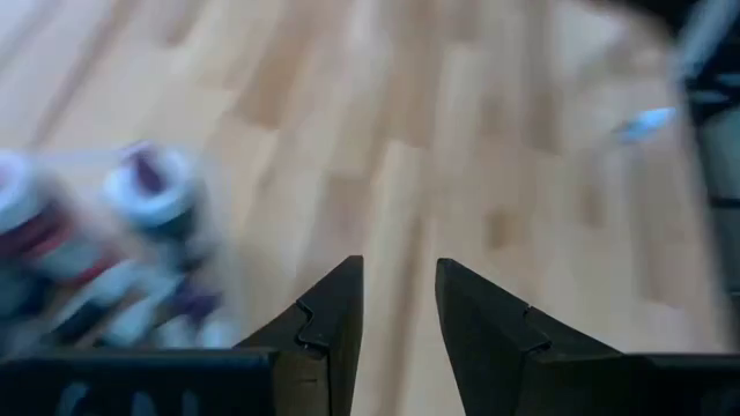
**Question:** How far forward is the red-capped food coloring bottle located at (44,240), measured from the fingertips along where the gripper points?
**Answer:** about 5.2 cm

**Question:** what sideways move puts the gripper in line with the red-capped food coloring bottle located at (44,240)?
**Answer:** 15.5 cm to the left

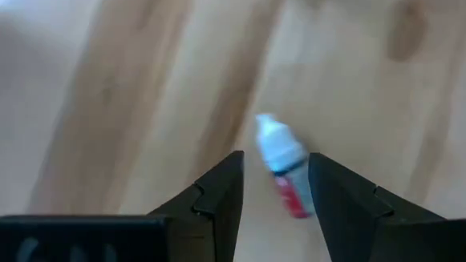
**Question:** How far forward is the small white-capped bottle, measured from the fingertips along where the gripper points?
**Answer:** about 0.9 cm

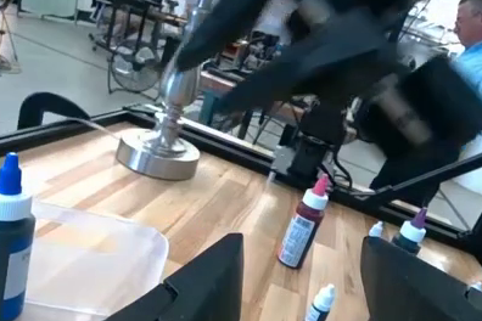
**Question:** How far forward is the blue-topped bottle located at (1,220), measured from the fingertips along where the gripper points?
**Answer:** about 12.8 cm

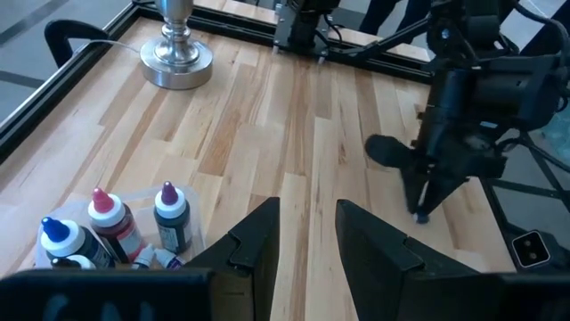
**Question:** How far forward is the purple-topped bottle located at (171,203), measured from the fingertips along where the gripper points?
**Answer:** about 15.1 cm

